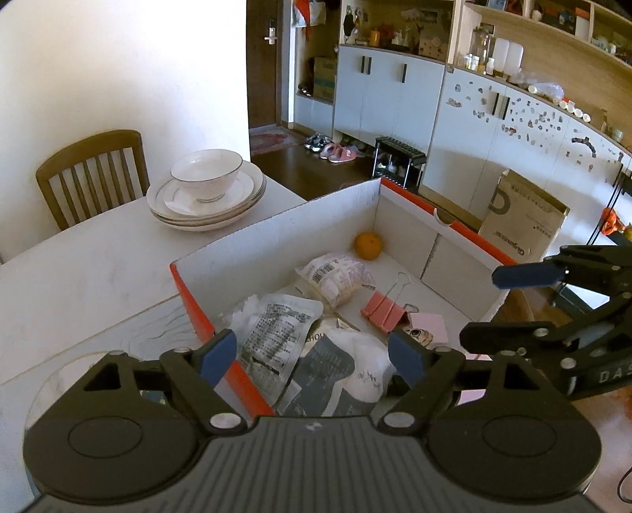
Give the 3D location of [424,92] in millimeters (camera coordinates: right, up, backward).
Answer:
(731, 1122, -1608)

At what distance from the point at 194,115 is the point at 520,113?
163.6 cm

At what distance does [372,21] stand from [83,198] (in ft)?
8.073

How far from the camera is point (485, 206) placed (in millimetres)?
1617

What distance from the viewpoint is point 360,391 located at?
0.185 m

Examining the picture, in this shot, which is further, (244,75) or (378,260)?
(244,75)

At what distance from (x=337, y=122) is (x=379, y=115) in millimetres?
504

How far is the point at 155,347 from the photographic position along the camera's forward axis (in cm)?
29.4

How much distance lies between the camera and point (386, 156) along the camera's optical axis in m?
1.968

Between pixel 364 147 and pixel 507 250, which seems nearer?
pixel 507 250

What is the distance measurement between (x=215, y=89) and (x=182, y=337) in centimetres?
108.6

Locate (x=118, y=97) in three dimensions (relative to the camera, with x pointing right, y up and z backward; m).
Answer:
(-0.707, 0.606, -0.780)

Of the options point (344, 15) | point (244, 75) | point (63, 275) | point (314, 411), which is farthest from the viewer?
point (344, 15)

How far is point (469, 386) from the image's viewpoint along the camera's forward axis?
0.082 m

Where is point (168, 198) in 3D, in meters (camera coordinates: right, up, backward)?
(-0.237, 0.108, -0.439)

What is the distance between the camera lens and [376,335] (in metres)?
0.318

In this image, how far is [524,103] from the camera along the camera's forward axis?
1.121m

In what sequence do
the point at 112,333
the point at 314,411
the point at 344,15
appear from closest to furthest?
the point at 314,411 < the point at 112,333 < the point at 344,15

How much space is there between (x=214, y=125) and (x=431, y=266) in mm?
1115

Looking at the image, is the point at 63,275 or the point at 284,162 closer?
the point at 63,275

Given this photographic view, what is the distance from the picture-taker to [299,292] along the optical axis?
1.187 ft

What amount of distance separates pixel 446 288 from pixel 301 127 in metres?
2.856

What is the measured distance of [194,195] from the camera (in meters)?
0.424
